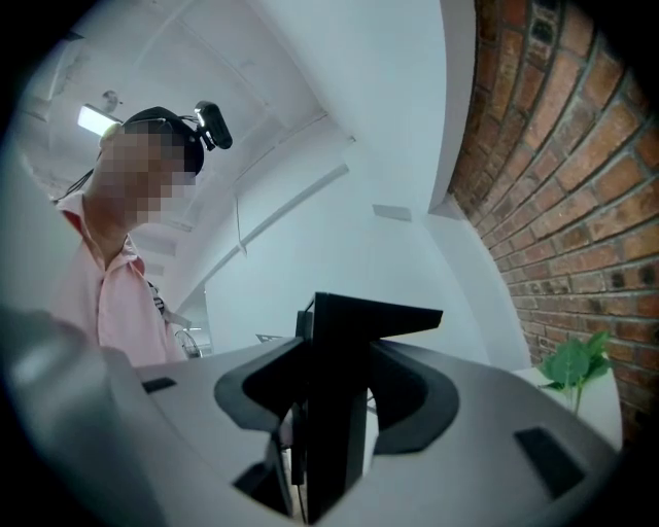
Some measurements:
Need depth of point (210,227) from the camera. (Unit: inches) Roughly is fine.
Roughly 73 in
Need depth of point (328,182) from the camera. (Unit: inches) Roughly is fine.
Roughly 47 in
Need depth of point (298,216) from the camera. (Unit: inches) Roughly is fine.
Roughly 49 in
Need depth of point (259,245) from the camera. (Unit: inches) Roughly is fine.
Roughly 54 in
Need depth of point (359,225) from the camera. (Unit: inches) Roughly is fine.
Roughly 39 in
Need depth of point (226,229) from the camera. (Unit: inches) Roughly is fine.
Roughly 64 in
